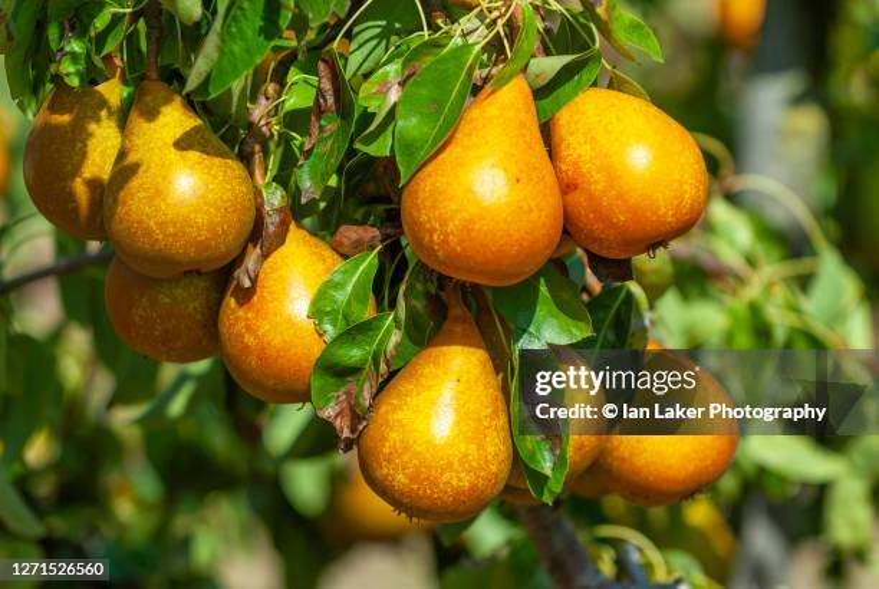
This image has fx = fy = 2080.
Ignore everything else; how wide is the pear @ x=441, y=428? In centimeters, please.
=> 6cm.
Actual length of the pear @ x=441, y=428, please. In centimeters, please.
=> 10cm.
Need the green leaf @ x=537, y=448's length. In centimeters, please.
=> 7cm.
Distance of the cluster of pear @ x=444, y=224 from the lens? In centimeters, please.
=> 84cm.
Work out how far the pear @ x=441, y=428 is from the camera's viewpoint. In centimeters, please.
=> 87cm.
